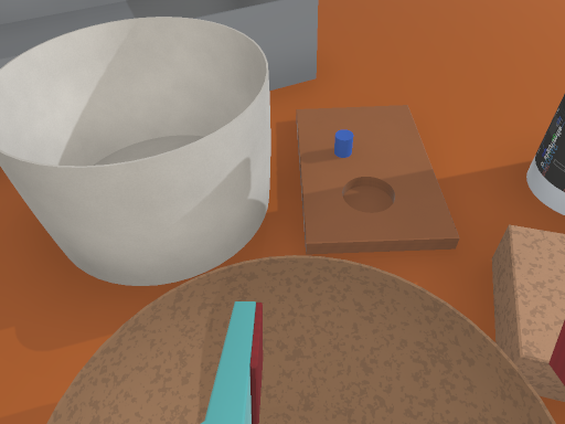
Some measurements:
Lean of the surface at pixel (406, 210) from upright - 90 degrees
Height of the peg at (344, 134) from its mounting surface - 1.4 centimeters
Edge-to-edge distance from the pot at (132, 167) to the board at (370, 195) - 2.0 centimeters
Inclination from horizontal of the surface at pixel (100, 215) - 88 degrees
